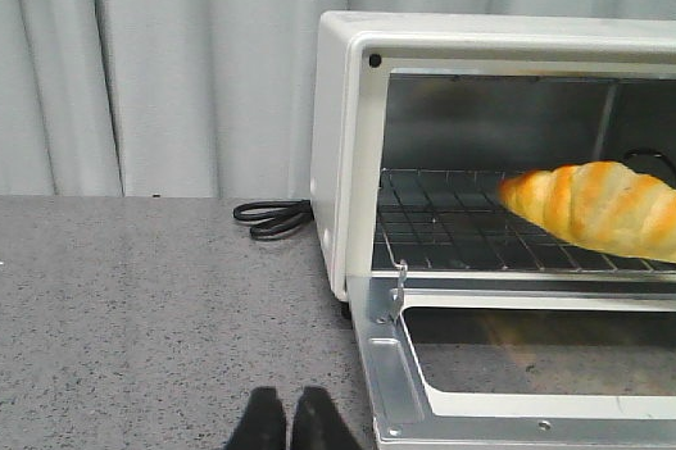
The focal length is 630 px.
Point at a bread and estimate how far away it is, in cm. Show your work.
Location: (604, 208)
Opposite edges: (593, 248), (613, 162)
Apparent span = √((613 - 593)² + (248 - 162)²) = 88 px
Physical span ≈ 5.9 cm
Depth = focal length × physical span / apparent span = 630 × 5.9 / 88 = 42.2 cm
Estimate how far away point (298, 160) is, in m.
0.70
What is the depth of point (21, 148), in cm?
67.5
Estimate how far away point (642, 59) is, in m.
0.38
